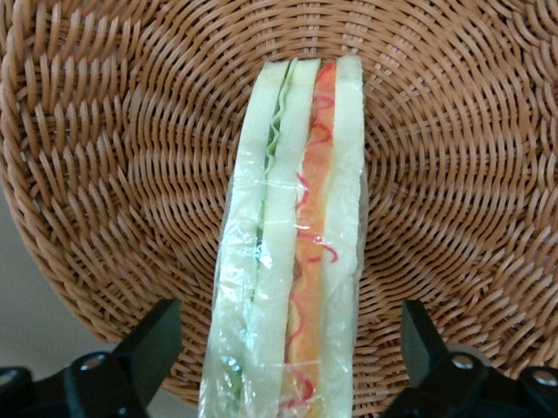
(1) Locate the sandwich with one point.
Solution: (295, 238)
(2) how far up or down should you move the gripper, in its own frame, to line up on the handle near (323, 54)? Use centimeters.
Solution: There isn't a handle in this view.
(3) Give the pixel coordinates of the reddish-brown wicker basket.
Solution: (481, 137)
